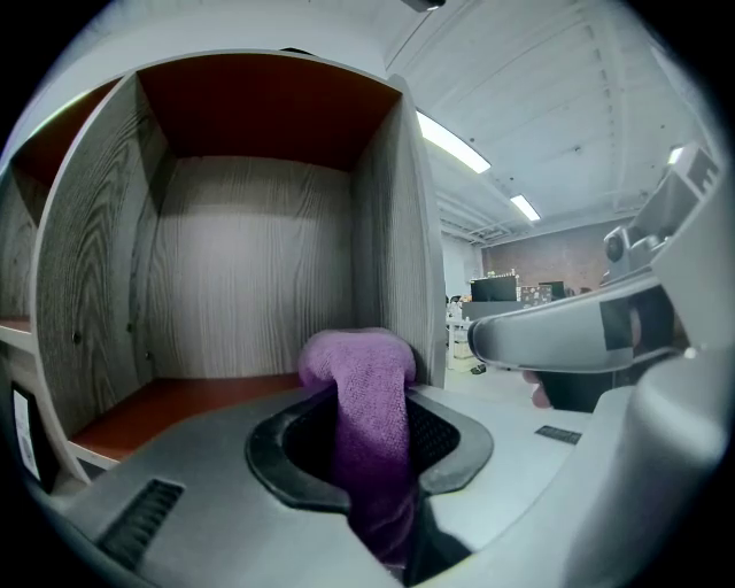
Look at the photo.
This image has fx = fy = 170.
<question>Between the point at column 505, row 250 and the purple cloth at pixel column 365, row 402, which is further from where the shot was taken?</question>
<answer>point at column 505, row 250</answer>
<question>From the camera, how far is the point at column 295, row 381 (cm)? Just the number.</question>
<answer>15.9</answer>
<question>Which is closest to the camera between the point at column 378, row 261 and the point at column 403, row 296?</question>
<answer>point at column 403, row 296</answer>
